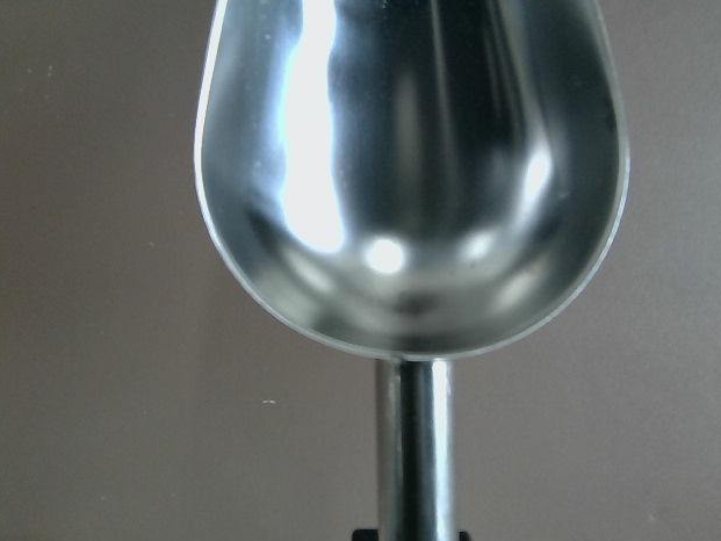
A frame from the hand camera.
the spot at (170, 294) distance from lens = 242 mm
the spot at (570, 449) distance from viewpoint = 241 mm
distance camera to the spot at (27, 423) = 246 mm
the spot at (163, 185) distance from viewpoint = 240 mm
